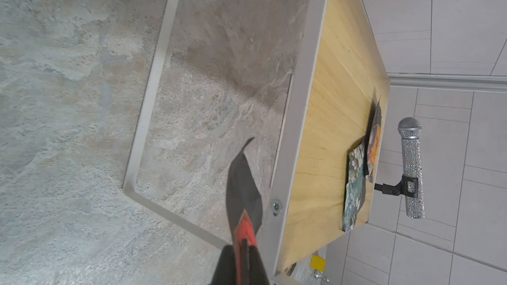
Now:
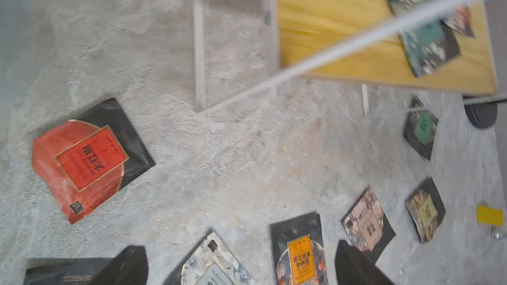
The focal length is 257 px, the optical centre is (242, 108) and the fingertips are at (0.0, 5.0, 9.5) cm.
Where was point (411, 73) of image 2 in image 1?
[342, 230]
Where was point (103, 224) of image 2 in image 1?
out of view
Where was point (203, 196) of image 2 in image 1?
out of view
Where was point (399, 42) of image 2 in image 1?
[343, 202]
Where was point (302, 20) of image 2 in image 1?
[302, 208]
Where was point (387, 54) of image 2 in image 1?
[335, 217]
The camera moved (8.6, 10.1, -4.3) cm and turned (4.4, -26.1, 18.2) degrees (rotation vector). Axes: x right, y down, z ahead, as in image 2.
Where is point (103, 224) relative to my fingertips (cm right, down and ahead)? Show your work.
Match in image 1: out of view, so can't triangulate
Depth by eye ≈ 24.3 cm
Right of the camera ≈ -13.2 cm
Down from the camera ≈ 10.2 cm
From the fingertips = (right, down, depth) - fingertips = (-13.2, 10.2, 24.3) - (0.0, 5.0, 9.5) = (-13.2, 5.2, 14.8) cm
Would the fingertips close on that exact spot? no
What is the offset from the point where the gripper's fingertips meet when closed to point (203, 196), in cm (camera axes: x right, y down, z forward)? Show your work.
Match in image 1: out of view, so can't triangulate
Depth by eye ≈ 28.7 cm
Right of the camera ≈ -4.4 cm
Down from the camera ≈ 9.1 cm
From the fingertips = (right, down, depth) - fingertips = (-4.4, 9.1, 28.7) - (0.0, 5.0, 9.5) = (-4.4, 4.1, 19.2) cm
Would the fingertips close on that exact spot? no
